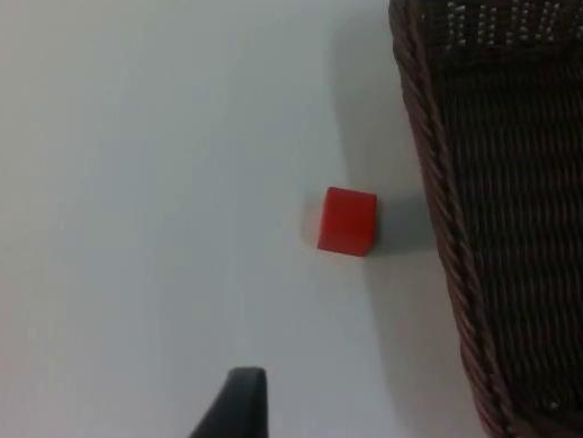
Need depth of the basket seen at (425, 167) from the camera.
36.4 centimetres
How far off is the red block seen at (349, 222) from whoever took this picture?
38.5 centimetres
What distance is the point at (0, 256) from the camera at?
38.7 centimetres
Find the depth of the point at (270, 251).
40.5 centimetres
I'd like the distance from the camera to the point at (25, 217).
39.8 centimetres
